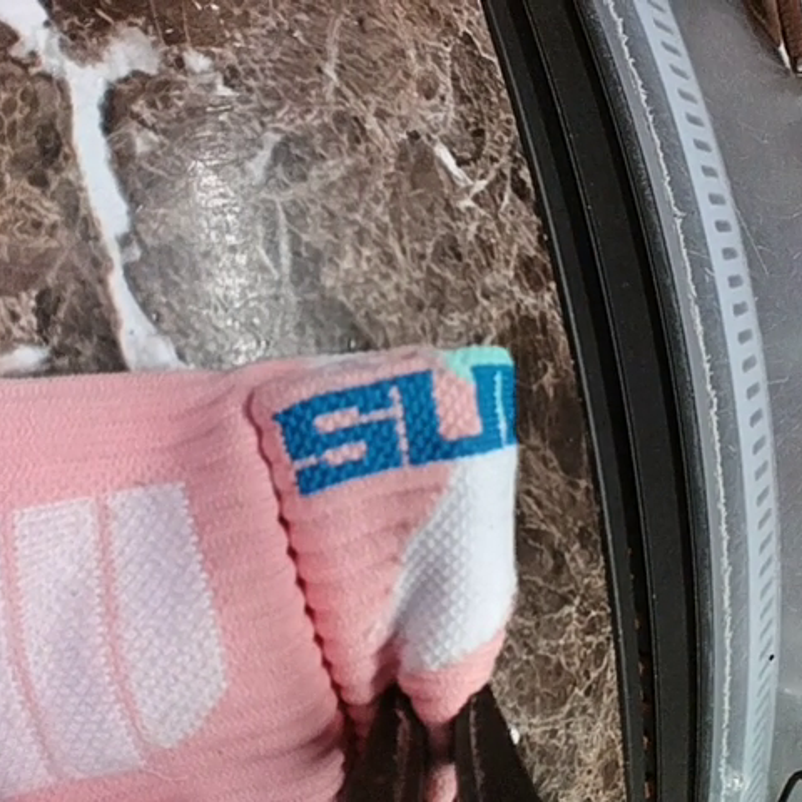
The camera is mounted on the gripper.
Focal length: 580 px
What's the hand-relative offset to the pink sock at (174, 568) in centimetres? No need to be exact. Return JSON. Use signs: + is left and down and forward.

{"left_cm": 4, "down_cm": -4, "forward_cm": -1}

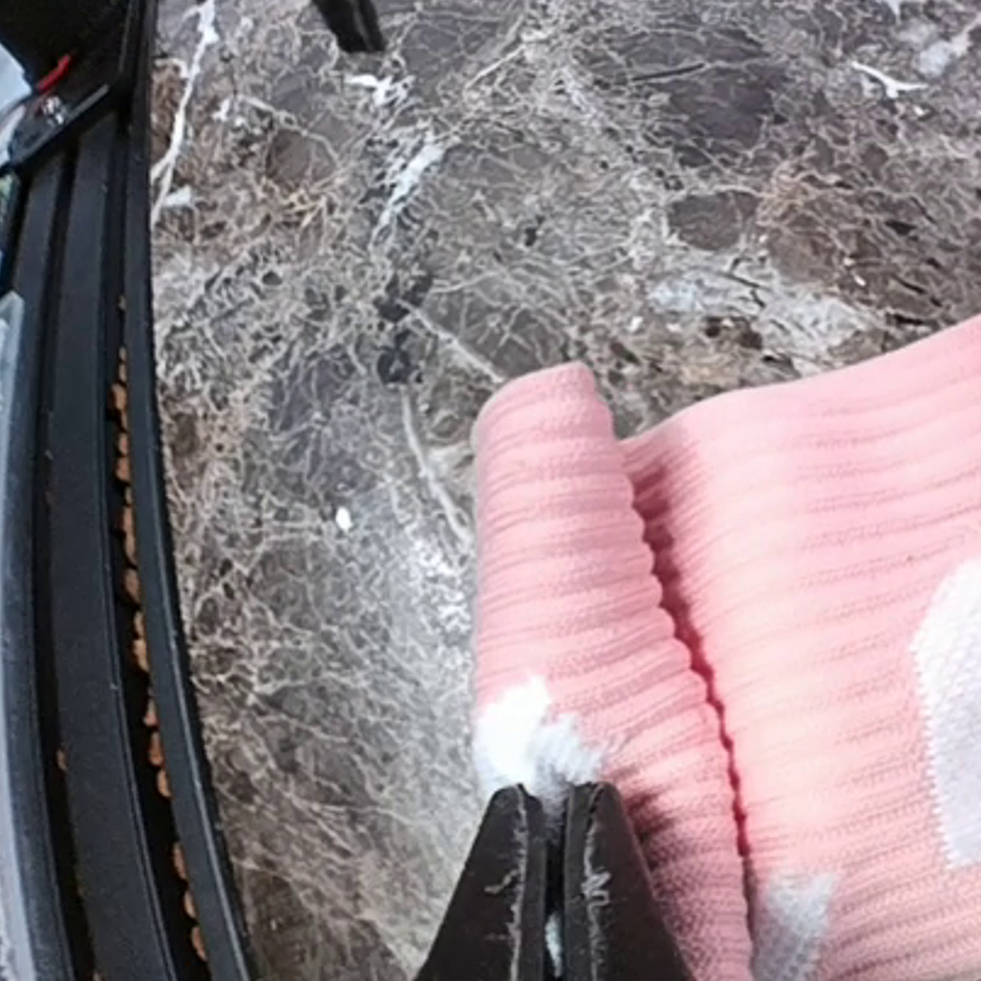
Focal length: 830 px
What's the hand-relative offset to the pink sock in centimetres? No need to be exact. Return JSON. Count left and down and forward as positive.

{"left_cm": -5, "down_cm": -2, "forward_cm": 1}

